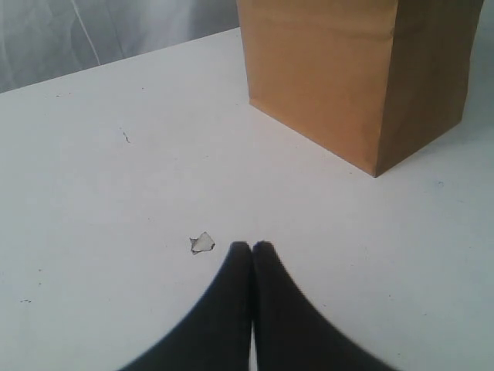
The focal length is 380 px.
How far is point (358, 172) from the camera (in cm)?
37.3
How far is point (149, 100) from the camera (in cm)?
55.2
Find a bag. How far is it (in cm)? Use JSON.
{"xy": [366, 76], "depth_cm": 31.2}
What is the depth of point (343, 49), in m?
0.317
